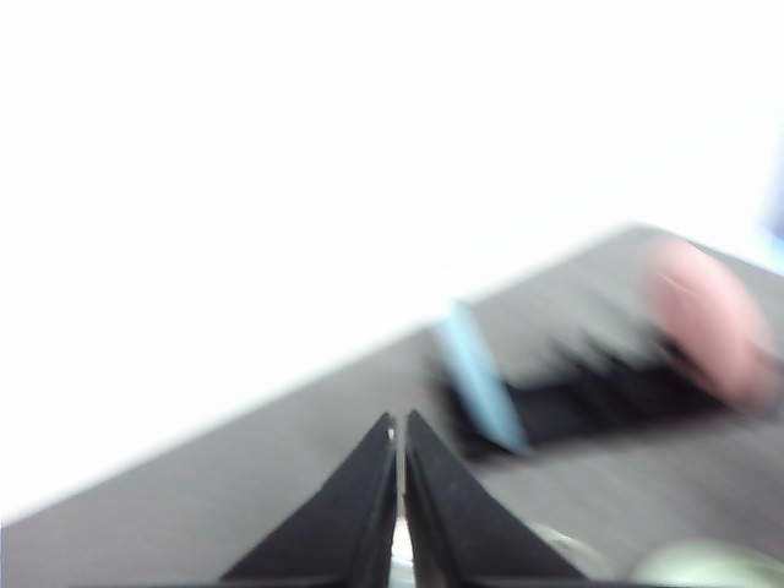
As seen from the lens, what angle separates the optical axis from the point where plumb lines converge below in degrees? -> 56
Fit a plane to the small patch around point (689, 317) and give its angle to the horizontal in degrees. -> 78
